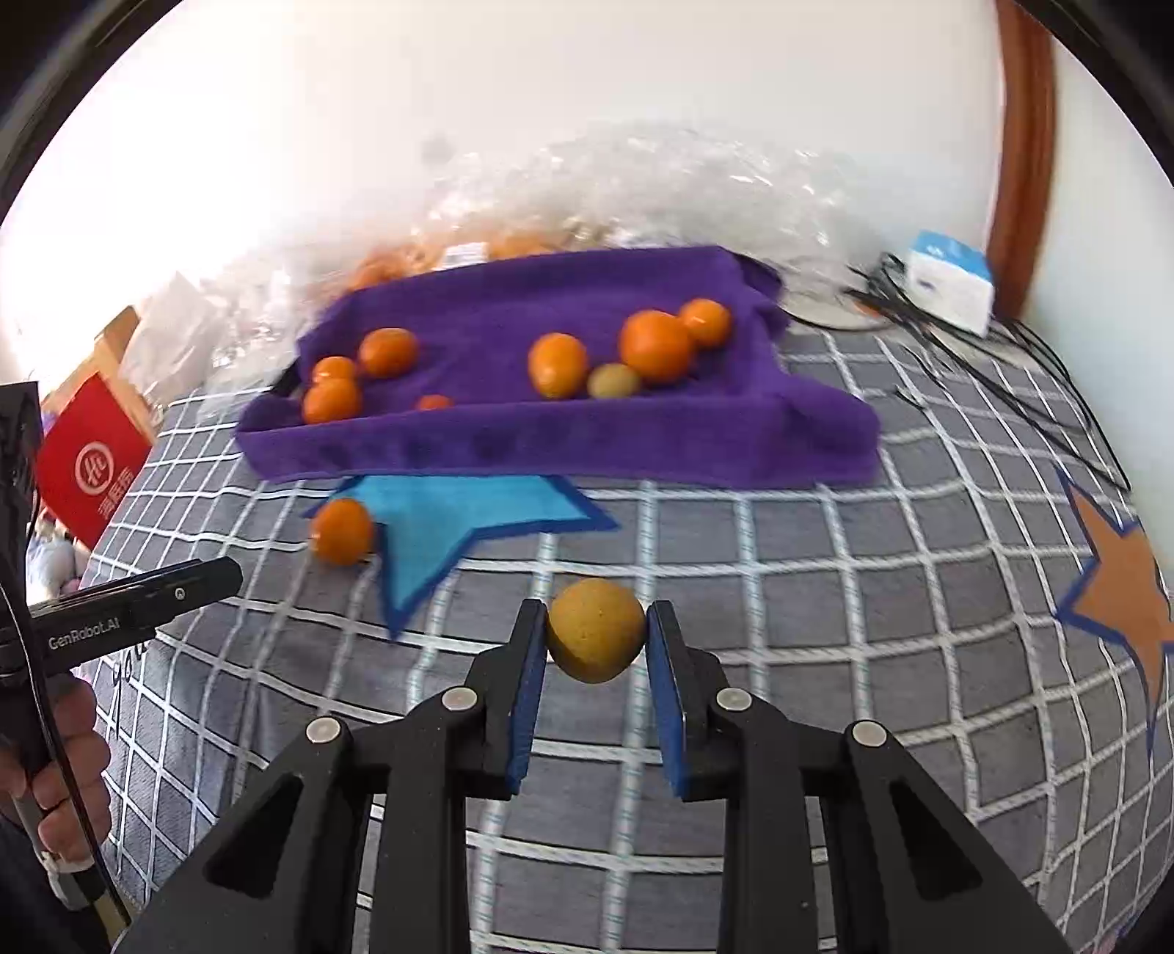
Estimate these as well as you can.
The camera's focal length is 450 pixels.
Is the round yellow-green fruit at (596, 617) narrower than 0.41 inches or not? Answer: no
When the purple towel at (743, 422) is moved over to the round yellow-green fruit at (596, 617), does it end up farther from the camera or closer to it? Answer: closer
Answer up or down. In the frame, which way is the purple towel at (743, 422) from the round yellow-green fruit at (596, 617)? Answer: up
